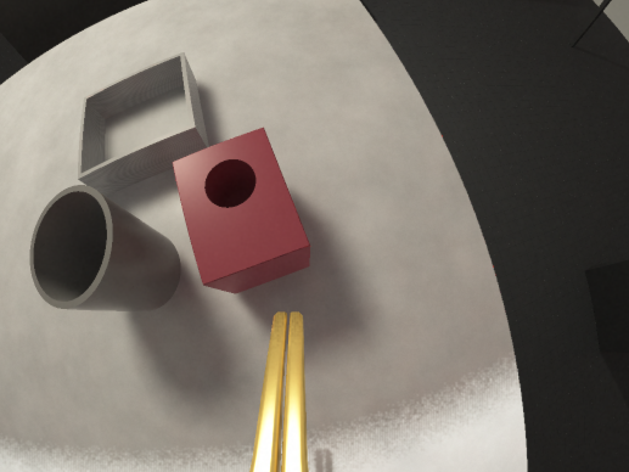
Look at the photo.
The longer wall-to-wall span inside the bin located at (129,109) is 9.3 cm.
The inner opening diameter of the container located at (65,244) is 5.6 cm.
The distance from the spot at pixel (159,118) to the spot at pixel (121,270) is 16.1 cm.
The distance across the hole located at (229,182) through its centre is 2.6 cm.
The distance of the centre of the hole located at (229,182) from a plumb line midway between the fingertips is 7.0 cm.
